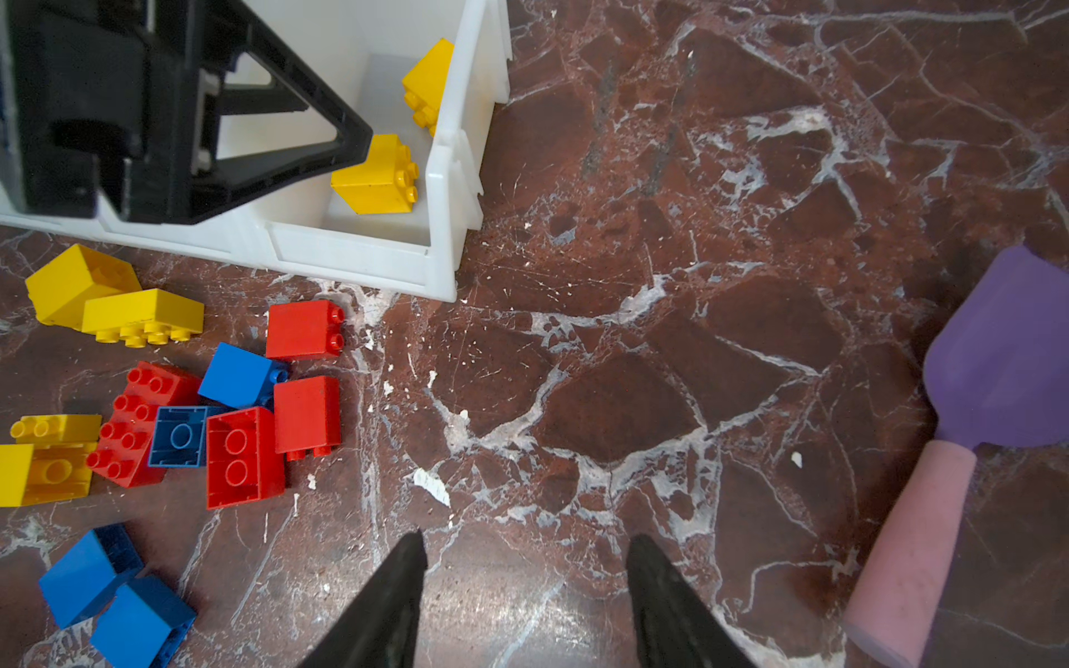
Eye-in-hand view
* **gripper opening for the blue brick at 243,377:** 4.2 cm.
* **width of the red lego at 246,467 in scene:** 3.7 cm.
